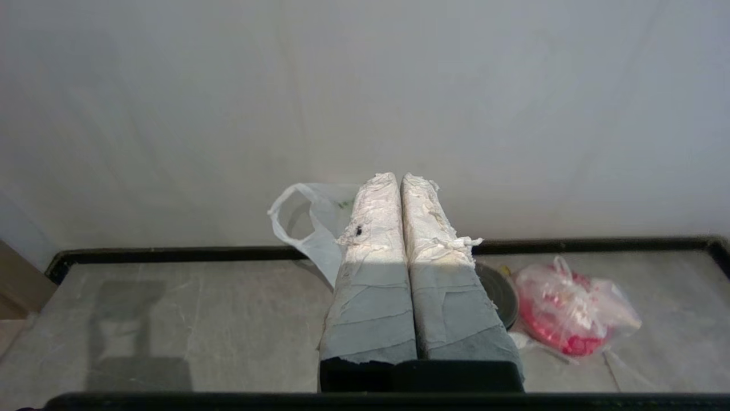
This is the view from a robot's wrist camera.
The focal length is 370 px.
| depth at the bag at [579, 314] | 0.69 m |
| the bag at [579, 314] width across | 0.20 m |
